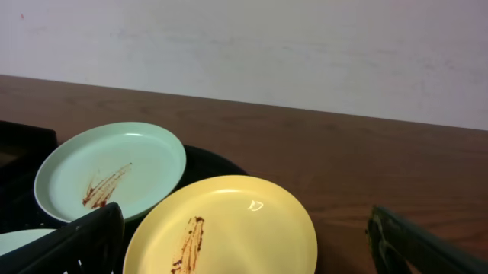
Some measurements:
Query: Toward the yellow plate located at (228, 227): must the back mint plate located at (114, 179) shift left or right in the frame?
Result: right
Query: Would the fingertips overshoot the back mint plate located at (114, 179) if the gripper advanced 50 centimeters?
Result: Yes.
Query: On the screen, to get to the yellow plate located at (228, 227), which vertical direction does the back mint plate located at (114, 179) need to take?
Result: down
